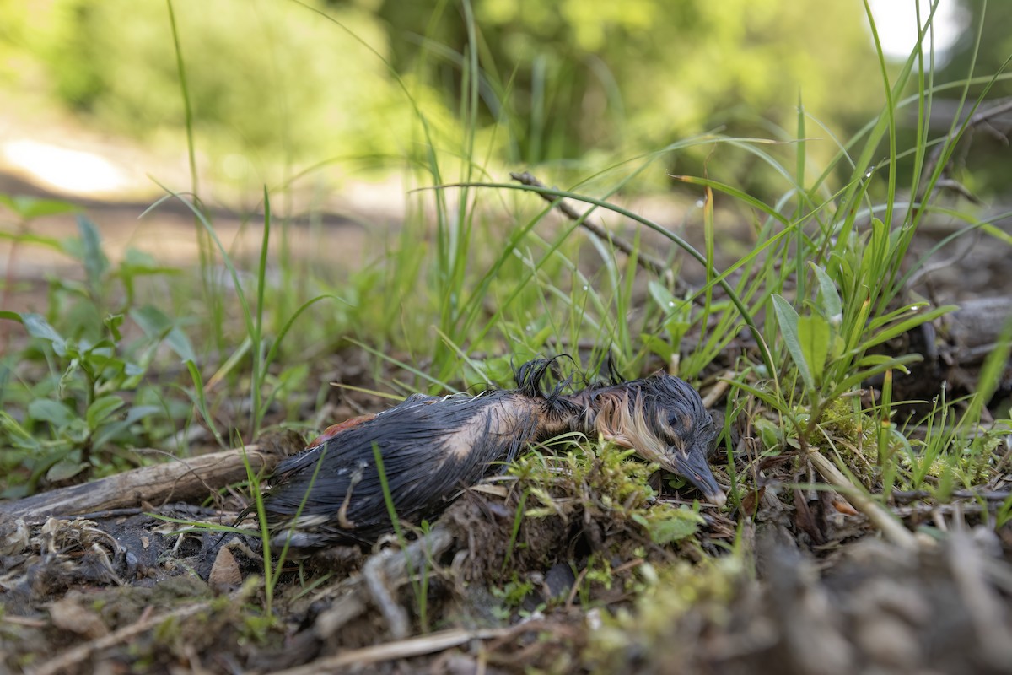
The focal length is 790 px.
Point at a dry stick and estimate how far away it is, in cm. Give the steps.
Location: (604, 234)
Edge pixels: (511, 173), (685, 288)
Apparent span = √((685 - 511)² + (288 - 173)²) = 209 px
Physical span ≈ 8.0 cm
Distance from the camera = focal length × physical span / apparent span = 790 × 8.0 / 209 = 30.2 cm
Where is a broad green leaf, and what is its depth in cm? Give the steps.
Location: (793, 338)
Edge pixels: (776, 294), (810, 390)
Apparent span = √((810 - 776)² + (390 - 294)²) = 102 px
Physical span ≈ 2.7 cm
Distance from the camera = focal length × physical span / apparent span = 790 × 2.7 / 102 = 20.9 cm
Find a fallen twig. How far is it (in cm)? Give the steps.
Location: (864, 503)
Edge pixels: (809, 452), (915, 548)
Apparent span = √((915 - 809)² + (548 - 452)²) = 143 px
Physical span ≈ 3.2 cm
Distance from the camera = focal length × physical span / apparent span = 790 × 3.2 / 143 = 17.7 cm
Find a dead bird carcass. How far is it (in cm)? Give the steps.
Location: (471, 448)
Edge pixels: (264, 497), (702, 404)
Apparent span = √((702 - 264)² + (497 - 404)²) = 448 px
Physical span ≈ 11.9 cm
Distance from the camera = focal length × physical span / apparent span = 790 × 11.9 / 448 = 21.0 cm
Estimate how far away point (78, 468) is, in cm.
26.4
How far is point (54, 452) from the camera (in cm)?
26.6
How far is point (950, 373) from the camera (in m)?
0.283
